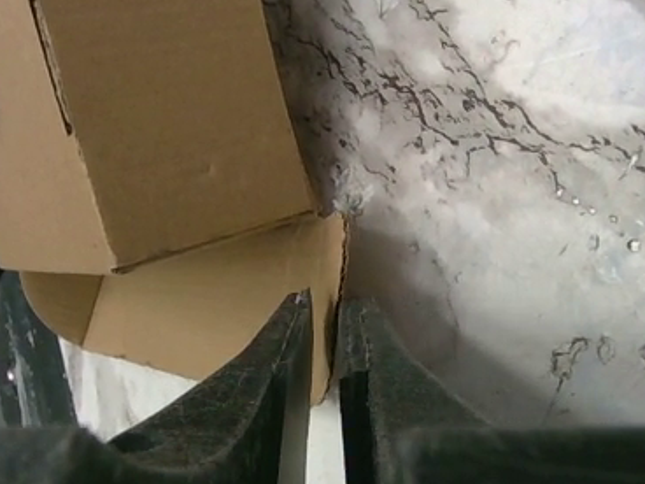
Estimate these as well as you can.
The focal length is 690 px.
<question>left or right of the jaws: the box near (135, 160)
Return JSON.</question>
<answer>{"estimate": "left"}</answer>
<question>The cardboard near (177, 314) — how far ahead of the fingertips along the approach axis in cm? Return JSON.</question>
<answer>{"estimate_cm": 5}</answer>
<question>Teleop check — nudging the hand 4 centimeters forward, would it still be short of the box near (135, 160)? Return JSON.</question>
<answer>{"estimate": false}</answer>
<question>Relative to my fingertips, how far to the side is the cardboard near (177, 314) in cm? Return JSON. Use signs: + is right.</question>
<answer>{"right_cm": -6}</answer>
